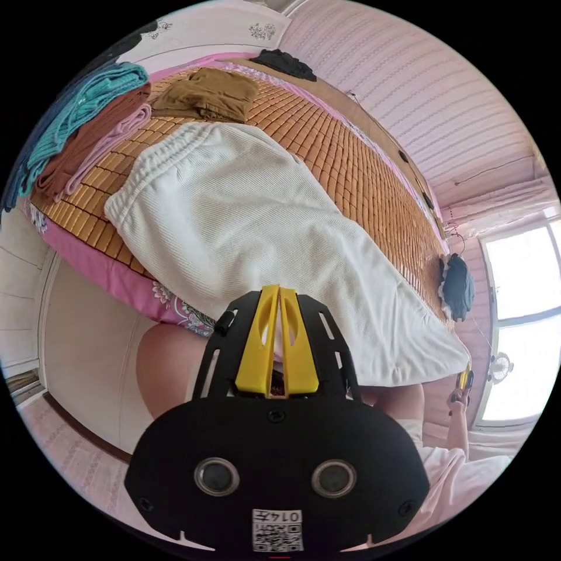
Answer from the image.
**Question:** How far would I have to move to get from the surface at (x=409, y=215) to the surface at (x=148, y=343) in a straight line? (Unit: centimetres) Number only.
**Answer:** 88

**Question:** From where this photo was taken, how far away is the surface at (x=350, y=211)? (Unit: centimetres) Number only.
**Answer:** 33

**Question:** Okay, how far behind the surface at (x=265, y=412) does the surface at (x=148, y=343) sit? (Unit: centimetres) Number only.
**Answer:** 11

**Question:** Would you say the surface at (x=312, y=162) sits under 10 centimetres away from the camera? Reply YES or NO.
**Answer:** NO

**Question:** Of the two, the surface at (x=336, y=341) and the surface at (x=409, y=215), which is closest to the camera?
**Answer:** surface at (x=336, y=341)

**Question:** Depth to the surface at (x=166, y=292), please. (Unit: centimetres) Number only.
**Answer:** 17

